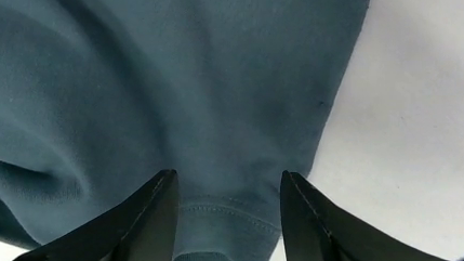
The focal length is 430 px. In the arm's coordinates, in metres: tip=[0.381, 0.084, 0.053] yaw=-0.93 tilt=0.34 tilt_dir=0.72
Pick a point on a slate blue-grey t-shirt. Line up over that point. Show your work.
Slate blue-grey t-shirt: pixel (103, 24)
Going straight down, the gripper lands at: (231, 118)
Offset right in the image ≈ -0.049 m
Offset up in the image ≈ 0.044 m
Image right, in the arm's axes = (cos(yaw), sin(yaw)) = (cos(-0.93), sin(-0.93)) = (0.598, -0.802)
Image up, in the arm's axes = (-sin(yaw), cos(yaw)) = (0.802, 0.598)
Move = offset right * image right + offset up * image up = -0.049 * (0.598, -0.802) + 0.044 * (0.802, 0.598) = (0.006, 0.066) m
New position = tip + move = (0.381, 0.084) + (0.006, 0.066) = (0.387, 0.150) m
Length of the move = sqrt(0.006^2 + 0.066^2) = 0.066 m
Lined up to begin with (within 0.02 m)? 0.066 >= 0.02, so no
